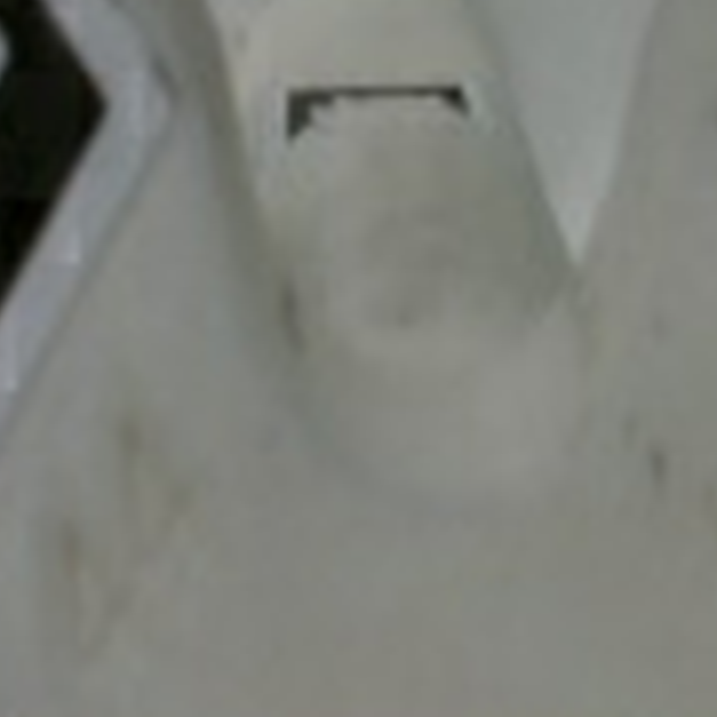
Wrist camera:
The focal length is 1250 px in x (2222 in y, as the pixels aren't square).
- the spot at [179, 601] camera range (cm): 7.0
- the spot at [43, 11] camera range (cm): 6.2
- the spot at [649, 354] camera range (cm): 6.6
- the spot at [274, 561] camera range (cm): 6.9
